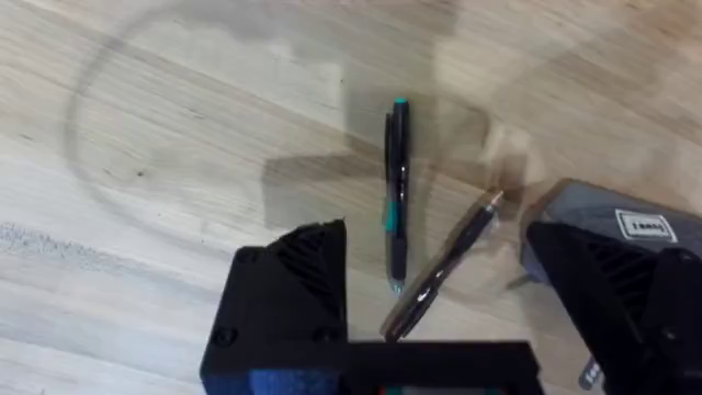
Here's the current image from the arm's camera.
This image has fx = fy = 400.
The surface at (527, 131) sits 10.9 inches from the camera.
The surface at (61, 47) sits 9.2 inches from the camera.
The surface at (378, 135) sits 10.6 inches from the camera.
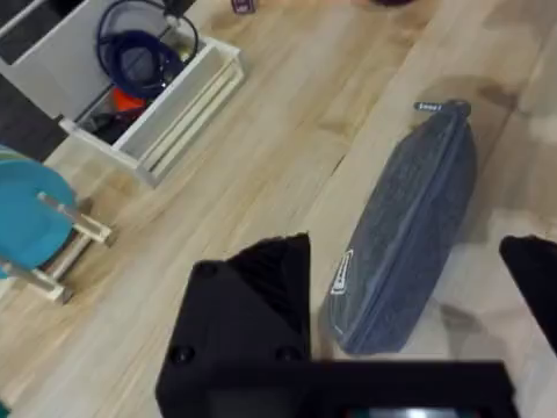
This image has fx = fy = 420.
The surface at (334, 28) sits 21.2 inches from the camera.
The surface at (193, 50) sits 20.0 inches from the camera.
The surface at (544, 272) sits 5.5 inches from the camera.
